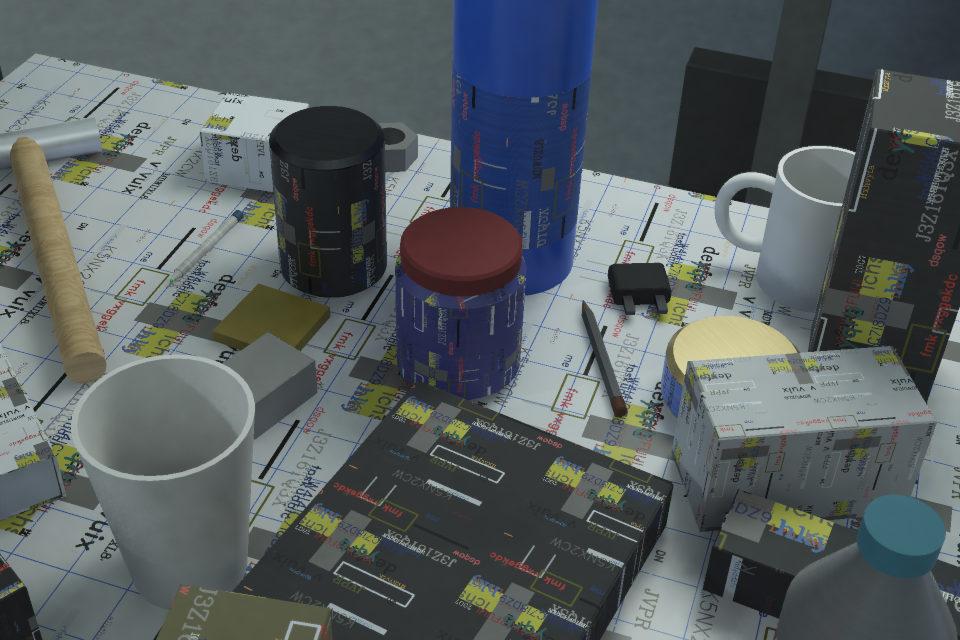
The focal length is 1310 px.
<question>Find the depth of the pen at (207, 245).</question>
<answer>91.4 cm</answer>
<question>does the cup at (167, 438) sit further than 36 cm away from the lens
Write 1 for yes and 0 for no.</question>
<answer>1</answer>
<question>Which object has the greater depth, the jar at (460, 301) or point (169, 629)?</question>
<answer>the jar at (460, 301)</answer>
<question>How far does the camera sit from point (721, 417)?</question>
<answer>69.9 cm</answer>
